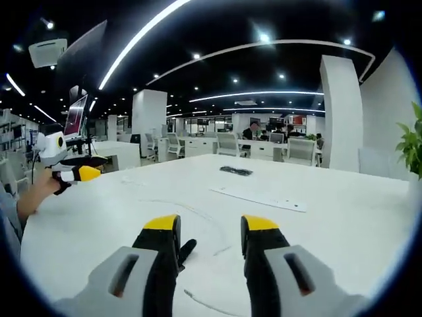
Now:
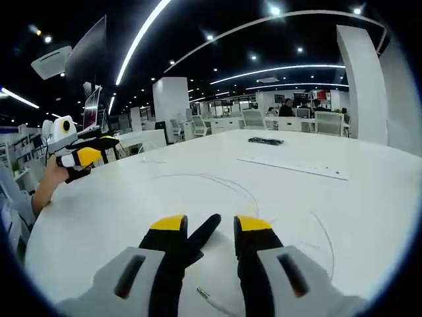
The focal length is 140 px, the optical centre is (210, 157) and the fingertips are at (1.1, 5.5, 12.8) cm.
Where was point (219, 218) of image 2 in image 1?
[195, 242]
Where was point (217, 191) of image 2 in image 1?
[192, 220]
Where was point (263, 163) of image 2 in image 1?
[232, 195]
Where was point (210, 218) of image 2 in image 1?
[188, 242]
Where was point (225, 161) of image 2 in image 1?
[198, 190]
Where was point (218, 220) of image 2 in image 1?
[194, 244]
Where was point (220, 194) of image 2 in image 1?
[194, 223]
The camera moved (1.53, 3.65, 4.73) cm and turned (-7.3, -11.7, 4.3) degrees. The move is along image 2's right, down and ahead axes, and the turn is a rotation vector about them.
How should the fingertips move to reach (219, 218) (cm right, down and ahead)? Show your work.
Same point in image 1: (195, 242)
Lens distortion: too large to triangulate
Estimated depth ≈ 15.1 cm
Right of the camera ≈ 1.1 cm
Down from the camera ≈ 7.0 cm
From the fingertips = (right, down, depth) - fingertips = (1.1, 7.0, 15.1) - (1.1, 5.5, 12.8) = (0.0, 1.5, 2.3) cm
Is that point where the fingertips would close? no
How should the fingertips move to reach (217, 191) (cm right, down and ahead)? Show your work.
Same point in image 1: (192, 220)
Lens distortion: small
With the camera's turn undone = (192, 220) rotated by (7.3, 11.7, -4.3) degrees = (225, 200)
Disparity in y = 200 - 191 = 9 px, too small to triangulate
Estimated depth ≈ 22.9 cm
Right of the camera ≈ 1.3 cm
Down from the camera ≈ 5.7 cm
From the fingertips = (right, down, depth) - fingertips = (1.3, 5.7, 22.9) - (1.1, 5.5, 12.8) = (0.2, 0.2, 10.1) cm
Is that point where the fingertips would close? no
